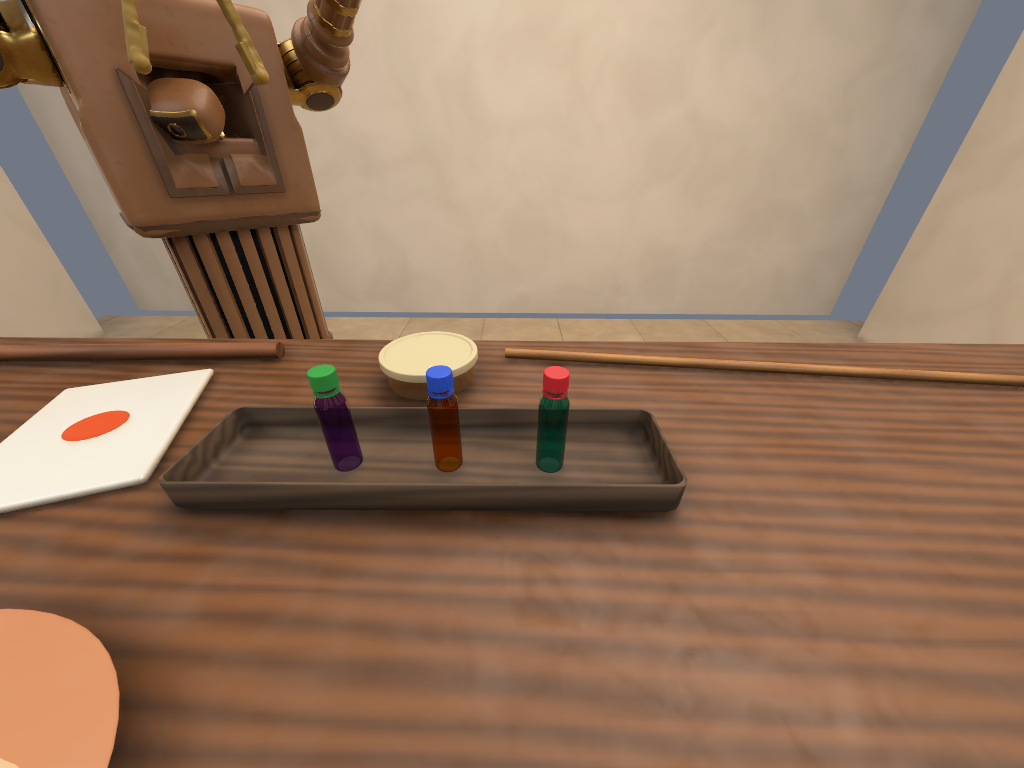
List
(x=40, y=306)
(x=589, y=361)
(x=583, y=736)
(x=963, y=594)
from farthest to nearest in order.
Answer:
(x=40, y=306)
(x=589, y=361)
(x=963, y=594)
(x=583, y=736)

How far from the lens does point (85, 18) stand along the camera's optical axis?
0.531 m

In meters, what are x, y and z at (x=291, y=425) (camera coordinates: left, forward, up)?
(0.196, 0.329, -0.037)

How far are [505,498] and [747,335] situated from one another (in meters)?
2.574

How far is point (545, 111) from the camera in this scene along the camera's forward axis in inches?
79.41

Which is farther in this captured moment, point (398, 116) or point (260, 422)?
point (398, 116)

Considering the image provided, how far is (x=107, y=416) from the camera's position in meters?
0.339

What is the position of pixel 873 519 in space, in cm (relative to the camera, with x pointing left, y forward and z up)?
(-25.2, 25.8, -9.4)

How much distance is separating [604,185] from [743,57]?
2.825 ft

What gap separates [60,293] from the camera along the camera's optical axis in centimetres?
205.5

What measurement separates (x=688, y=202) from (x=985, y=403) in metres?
2.260

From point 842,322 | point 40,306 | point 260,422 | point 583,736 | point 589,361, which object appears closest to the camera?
point 583,736

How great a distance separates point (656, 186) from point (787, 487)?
2389 mm

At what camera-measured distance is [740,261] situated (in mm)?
2435

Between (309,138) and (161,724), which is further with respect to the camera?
(309,138)

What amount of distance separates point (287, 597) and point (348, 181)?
2.531 metres

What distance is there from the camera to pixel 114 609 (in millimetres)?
204

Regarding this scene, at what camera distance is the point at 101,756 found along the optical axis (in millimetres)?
139

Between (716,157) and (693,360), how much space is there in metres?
2.330

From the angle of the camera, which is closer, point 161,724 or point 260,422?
point 161,724

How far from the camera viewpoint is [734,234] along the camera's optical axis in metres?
2.347

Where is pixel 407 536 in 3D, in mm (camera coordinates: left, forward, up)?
(69, 244, -101)

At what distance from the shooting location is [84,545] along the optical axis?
237mm
